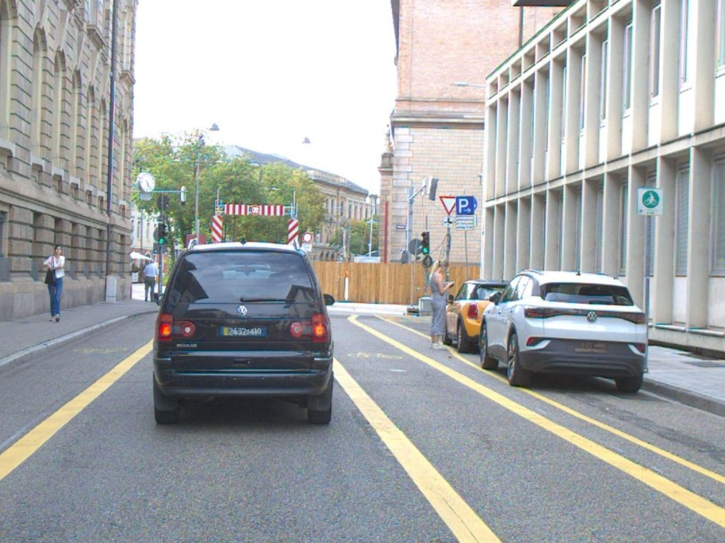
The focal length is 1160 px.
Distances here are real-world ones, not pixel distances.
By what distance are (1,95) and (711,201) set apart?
16491 mm

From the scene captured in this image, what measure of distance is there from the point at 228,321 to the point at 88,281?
30.7 m

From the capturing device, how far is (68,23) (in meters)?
34.3

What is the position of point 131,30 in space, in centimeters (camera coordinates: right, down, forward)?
(-1033, -1029, 5124)

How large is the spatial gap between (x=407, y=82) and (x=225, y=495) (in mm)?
58017

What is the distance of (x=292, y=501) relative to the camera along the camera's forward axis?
7519mm

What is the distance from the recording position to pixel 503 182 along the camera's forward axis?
42929 millimetres

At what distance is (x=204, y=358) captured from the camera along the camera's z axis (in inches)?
412

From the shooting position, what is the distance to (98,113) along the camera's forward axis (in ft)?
139

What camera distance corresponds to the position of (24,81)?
94.6ft

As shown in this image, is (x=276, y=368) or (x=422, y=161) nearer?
(x=276, y=368)

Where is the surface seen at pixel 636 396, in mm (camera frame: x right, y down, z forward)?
(3682, 1604, 16055)

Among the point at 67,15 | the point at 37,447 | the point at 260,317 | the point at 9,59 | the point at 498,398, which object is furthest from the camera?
the point at 67,15

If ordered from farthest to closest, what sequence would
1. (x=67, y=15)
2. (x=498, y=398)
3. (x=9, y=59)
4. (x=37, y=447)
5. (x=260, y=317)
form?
(x=67, y=15)
(x=9, y=59)
(x=498, y=398)
(x=260, y=317)
(x=37, y=447)

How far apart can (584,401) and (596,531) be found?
25.7 ft

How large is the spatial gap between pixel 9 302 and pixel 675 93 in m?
15.7

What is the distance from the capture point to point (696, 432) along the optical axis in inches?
490

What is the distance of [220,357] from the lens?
10502 millimetres

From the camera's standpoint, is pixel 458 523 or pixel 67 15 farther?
pixel 67 15

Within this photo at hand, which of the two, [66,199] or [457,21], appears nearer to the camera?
[66,199]

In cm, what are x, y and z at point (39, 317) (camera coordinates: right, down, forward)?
(-834, 114, 2951)

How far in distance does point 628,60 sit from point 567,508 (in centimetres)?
2281

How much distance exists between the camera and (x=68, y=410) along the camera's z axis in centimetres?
1227
